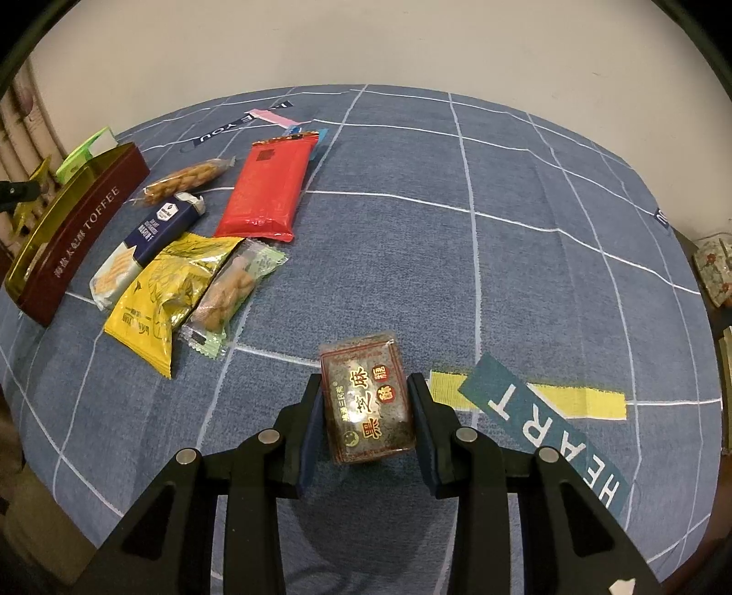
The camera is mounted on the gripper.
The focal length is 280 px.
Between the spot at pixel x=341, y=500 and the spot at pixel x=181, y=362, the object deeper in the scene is the spot at pixel x=181, y=362.
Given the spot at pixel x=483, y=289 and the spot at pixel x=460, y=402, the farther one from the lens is the spot at pixel x=483, y=289.
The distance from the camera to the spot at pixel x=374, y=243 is 6.6 inches.
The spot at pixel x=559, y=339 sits 5.3 inches from the camera.
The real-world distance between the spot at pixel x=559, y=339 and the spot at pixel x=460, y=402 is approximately 2.9 inches.
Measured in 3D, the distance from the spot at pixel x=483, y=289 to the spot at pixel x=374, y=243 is 2.8 inches.
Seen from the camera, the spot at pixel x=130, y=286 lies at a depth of 5.3 inches.
